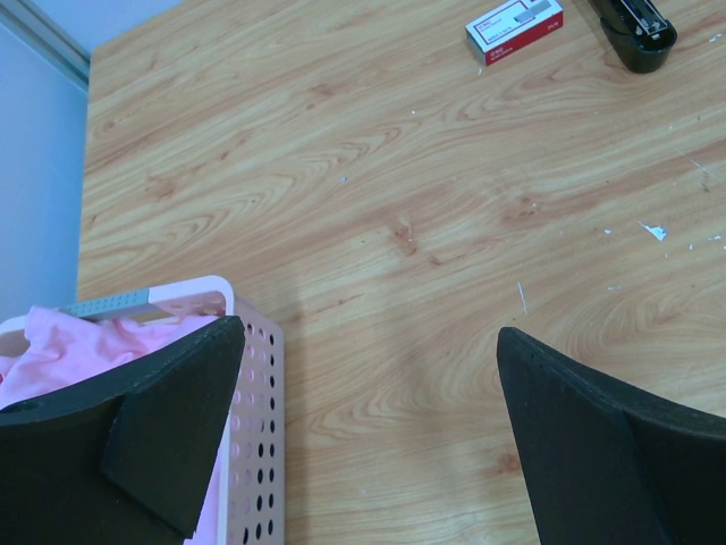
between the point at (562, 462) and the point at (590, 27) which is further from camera I think the point at (590, 27).
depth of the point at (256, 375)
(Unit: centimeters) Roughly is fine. Somewhere near 29 centimetres.
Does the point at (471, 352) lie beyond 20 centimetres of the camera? yep
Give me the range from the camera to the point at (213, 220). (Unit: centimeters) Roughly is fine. 41 centimetres, roughly.
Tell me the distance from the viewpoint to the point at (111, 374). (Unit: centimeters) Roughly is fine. I'd say 10 centimetres.
